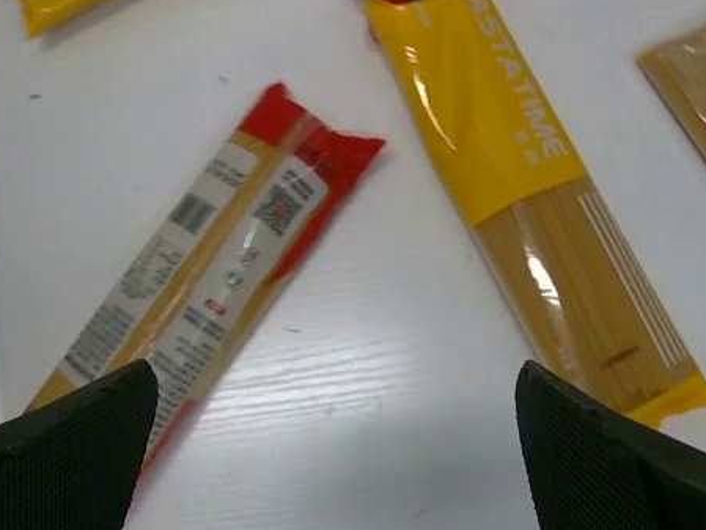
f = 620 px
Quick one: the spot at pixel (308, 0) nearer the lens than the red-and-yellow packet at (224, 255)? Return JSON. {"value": false}
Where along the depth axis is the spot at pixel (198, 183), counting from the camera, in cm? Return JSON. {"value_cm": 36.3}
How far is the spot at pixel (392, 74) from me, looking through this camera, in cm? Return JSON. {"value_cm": 40.2}
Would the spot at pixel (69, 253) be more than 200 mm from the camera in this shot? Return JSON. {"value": true}
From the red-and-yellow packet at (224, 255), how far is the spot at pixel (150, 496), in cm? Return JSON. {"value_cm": 14.4}
